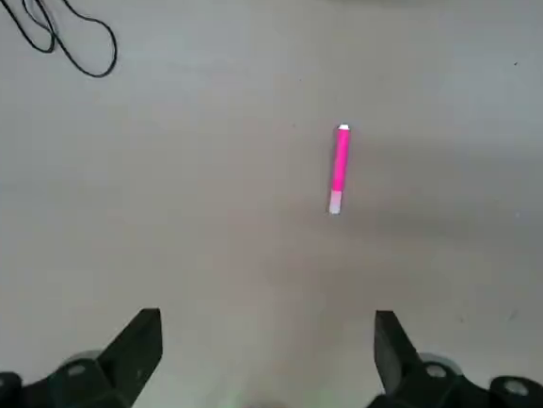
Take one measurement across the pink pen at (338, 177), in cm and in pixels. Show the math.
Real size ≈ 13.4 cm
Edge pixels: (334, 214), (344, 124)
Apparent size = √((344 - 334)² + (214 - 124)²) = 91 px
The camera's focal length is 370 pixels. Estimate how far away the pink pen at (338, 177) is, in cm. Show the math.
Depth = focal length × real size / apparent size = 370 × 13.4 / 91 = 54.5 cm
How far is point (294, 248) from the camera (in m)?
0.582
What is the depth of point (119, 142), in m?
0.546
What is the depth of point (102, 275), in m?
0.605
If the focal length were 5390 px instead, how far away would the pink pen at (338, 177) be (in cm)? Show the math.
Depth = focal length × real size / apparent size = 5390 × 13.4 / 91 = 793.7 cm
